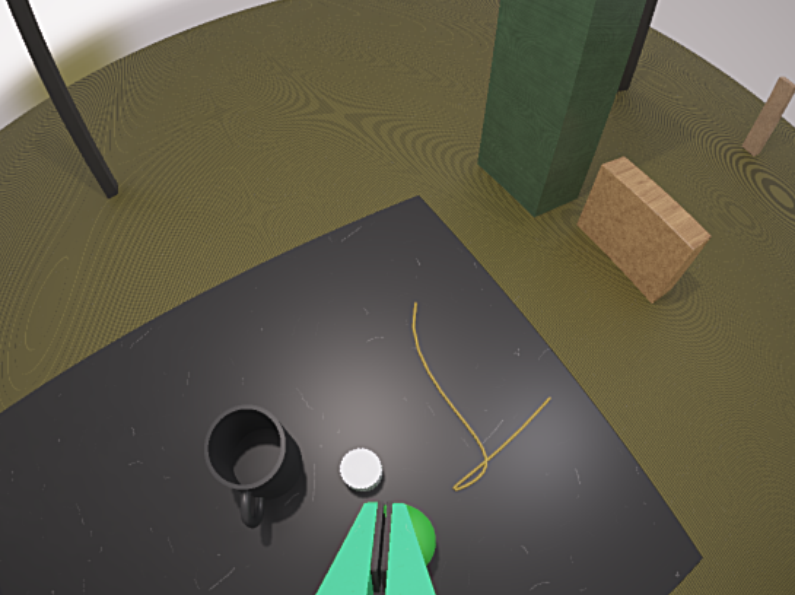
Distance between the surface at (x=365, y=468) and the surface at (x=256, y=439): 12 centimetres
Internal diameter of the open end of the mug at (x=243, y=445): 7 centimetres
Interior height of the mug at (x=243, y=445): 6 centimetres
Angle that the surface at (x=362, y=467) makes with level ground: 0°
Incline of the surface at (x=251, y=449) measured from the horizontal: 0°
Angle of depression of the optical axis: 56°
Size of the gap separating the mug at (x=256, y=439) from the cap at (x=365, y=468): 4 centimetres
